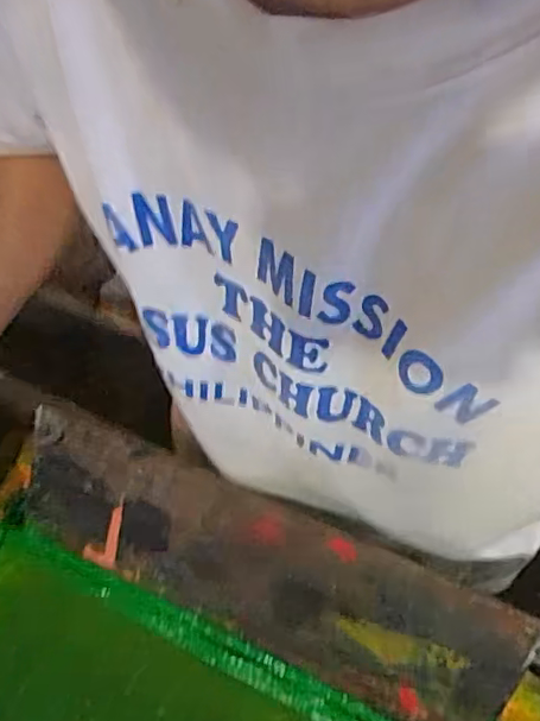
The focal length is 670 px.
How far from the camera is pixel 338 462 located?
15.30 inches

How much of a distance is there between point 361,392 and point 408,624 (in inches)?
7.98

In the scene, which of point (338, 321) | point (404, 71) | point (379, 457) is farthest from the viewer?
point (379, 457)

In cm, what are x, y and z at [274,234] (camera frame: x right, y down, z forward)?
(0.2, -4.9, 26.5)

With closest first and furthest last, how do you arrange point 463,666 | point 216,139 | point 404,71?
1. point 404,71
2. point 216,139
3. point 463,666

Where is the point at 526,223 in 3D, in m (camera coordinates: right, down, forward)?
(0.075, -0.040, 0.200)

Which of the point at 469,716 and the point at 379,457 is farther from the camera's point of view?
the point at 469,716

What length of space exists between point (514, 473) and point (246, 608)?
24.1 centimetres

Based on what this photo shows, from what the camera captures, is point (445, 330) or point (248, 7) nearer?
point (248, 7)

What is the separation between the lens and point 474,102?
184mm

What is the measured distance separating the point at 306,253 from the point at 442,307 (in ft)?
0.182

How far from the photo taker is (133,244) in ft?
1.038

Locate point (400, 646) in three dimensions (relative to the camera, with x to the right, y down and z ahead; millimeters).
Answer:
(88, 193, 443)

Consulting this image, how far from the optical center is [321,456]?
1.282 feet

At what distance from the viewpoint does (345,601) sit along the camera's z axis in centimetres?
44.9

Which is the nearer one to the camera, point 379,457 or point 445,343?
point 445,343

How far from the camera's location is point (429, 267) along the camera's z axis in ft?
0.769

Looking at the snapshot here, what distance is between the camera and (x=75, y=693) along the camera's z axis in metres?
0.492

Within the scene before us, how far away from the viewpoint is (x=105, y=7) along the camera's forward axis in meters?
0.230

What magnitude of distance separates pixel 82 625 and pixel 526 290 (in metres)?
0.443

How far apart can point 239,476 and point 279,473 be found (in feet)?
0.125

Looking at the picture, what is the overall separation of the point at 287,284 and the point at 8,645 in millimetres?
400

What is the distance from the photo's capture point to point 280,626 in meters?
0.467
